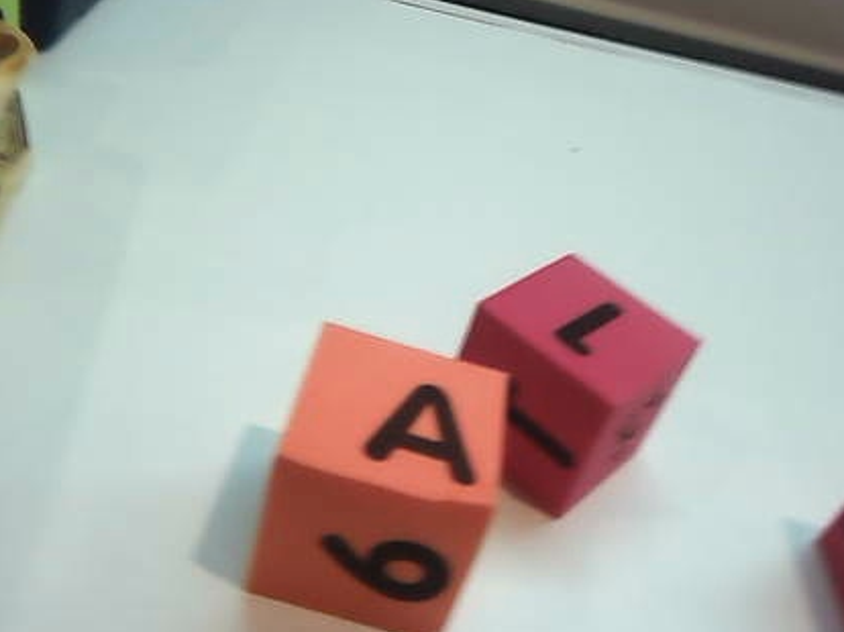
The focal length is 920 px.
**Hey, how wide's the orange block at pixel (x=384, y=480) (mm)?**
50 mm or so.

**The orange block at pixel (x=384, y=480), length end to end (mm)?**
It's about 70 mm long.

